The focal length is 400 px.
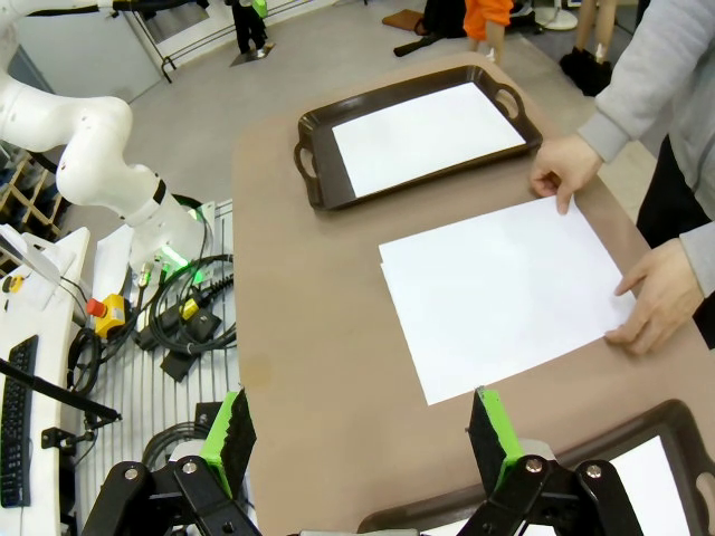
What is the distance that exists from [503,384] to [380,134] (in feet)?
1.578

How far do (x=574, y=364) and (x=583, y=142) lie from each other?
289 millimetres

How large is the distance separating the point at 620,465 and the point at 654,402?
0.086 metres

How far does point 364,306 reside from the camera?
1.733 feet

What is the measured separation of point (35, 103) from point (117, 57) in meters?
3.778

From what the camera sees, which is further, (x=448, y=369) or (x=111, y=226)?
(x=111, y=226)

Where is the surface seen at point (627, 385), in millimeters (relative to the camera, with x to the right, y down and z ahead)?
(309, 124, 381)

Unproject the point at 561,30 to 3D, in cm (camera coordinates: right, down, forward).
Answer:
(144.8, -177.2, 223.1)

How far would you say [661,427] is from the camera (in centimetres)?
33.4

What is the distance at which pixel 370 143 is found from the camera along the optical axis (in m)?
0.688

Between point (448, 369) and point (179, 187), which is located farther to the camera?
point (179, 187)

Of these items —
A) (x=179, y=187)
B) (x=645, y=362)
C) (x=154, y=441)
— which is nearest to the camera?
(x=645, y=362)

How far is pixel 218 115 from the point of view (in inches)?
104.47

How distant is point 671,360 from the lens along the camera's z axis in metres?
0.375

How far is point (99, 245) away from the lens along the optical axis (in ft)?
3.286

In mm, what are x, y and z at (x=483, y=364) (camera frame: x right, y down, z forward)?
(144, 100, 446)

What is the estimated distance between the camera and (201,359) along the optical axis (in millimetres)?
719

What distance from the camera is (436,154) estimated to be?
0.635 m

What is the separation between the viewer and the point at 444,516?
36.0 centimetres

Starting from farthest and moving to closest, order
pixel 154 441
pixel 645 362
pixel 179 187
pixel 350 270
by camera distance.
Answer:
pixel 179 187 → pixel 154 441 → pixel 350 270 → pixel 645 362

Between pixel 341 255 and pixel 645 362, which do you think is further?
pixel 341 255

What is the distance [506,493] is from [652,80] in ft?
1.708

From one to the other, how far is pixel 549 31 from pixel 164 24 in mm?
3478
